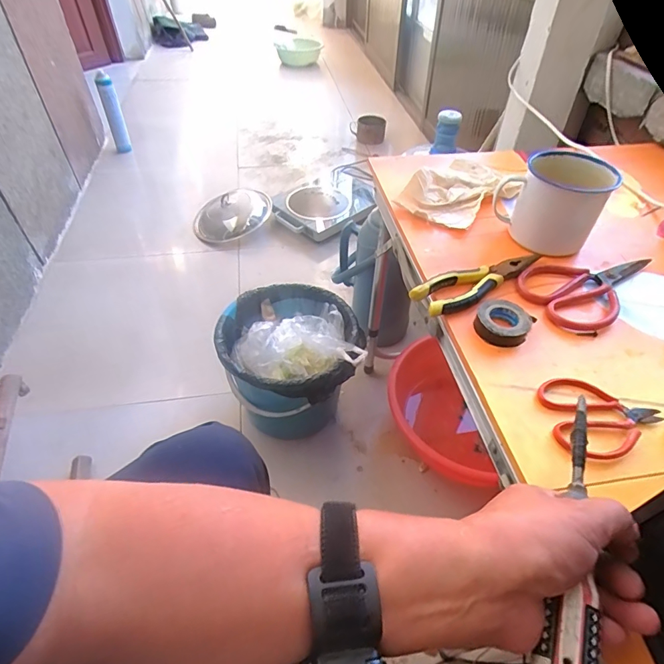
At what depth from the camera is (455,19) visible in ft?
4.790

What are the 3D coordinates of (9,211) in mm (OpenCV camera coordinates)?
(-947, -355, 1278)

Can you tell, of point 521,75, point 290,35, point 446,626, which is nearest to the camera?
point 446,626

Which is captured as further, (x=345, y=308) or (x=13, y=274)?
(x=13, y=274)

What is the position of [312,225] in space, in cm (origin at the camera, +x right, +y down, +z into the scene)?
(-6.3, -35.3, 144.5)

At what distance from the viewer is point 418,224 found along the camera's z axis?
0.591 m

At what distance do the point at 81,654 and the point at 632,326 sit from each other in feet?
1.763

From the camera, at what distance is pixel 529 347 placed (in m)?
0.454

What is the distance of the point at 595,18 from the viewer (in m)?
0.790

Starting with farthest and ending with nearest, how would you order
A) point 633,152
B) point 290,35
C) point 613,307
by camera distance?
1. point 290,35
2. point 633,152
3. point 613,307

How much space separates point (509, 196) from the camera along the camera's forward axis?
25.02 inches

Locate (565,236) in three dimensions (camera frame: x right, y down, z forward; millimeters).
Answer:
(292, -119, 544)

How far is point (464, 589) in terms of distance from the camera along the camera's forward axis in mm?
233

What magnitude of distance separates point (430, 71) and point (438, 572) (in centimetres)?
185.8

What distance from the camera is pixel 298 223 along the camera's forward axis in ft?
4.820

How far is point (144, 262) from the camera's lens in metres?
1.466

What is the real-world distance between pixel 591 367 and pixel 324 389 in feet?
1.503

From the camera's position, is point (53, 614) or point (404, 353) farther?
point (404, 353)

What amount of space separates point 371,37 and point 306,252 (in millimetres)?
1235

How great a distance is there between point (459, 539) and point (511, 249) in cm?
43.4

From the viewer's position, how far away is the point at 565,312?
0.482 metres

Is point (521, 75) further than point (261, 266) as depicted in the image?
No

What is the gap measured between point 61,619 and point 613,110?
1.077 m
